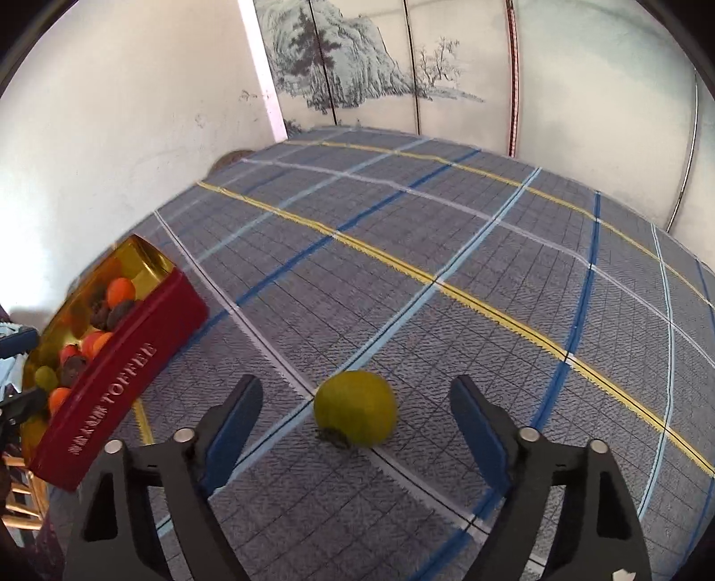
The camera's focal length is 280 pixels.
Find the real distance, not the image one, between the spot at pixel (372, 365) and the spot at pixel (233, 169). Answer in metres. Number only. 0.517
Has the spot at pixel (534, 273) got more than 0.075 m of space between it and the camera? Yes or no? Yes
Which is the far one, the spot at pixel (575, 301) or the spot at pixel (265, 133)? spot at pixel (265, 133)
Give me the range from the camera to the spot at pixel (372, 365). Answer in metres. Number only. 0.151
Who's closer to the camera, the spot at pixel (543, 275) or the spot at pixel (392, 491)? spot at pixel (392, 491)
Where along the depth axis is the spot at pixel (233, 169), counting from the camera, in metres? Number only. 0.475
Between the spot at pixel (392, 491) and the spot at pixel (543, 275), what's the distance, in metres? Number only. 0.182
